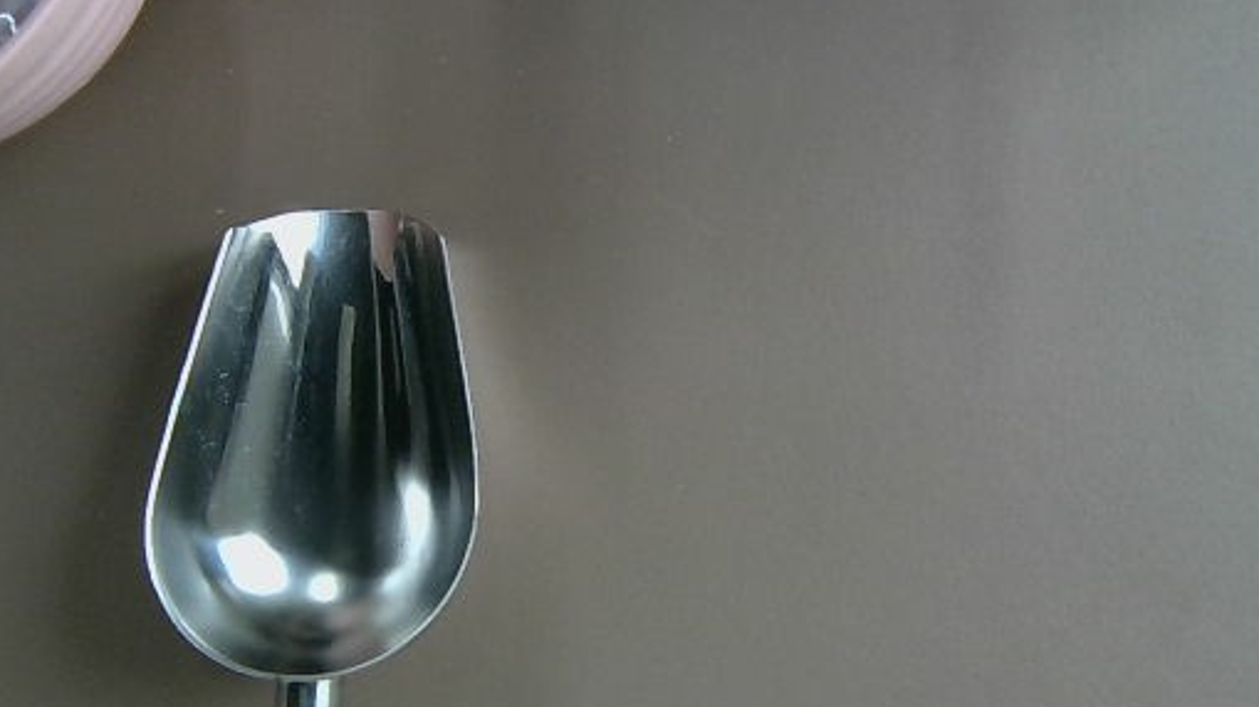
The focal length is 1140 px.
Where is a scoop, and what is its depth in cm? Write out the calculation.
Location: (315, 475)
Opposite edges: (147, 537), (437, 613)
Size in pixels = √((437 - 147)² + (613 - 537)²) = 300 px
Actual size ≈ 8.8 cm
Distance = focal length · actual size / size in pixels = 1140 · 8.8 / 300 = 33.4 cm
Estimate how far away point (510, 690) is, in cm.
36.7
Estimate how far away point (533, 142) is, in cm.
37.6
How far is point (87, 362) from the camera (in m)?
0.377
